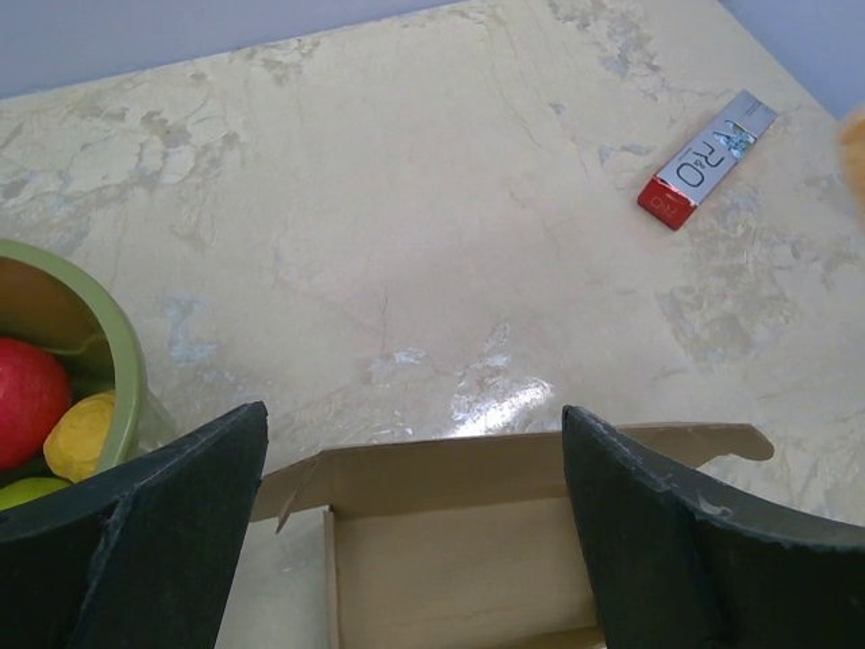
### Quick one, camera's view: which side of the fruit at (34, 381) is closer to the gripper, right or left?
right

### With col = int(2 * x / width), which index would the fruit at (34, 381) get, column 1 or column 0?
column 0

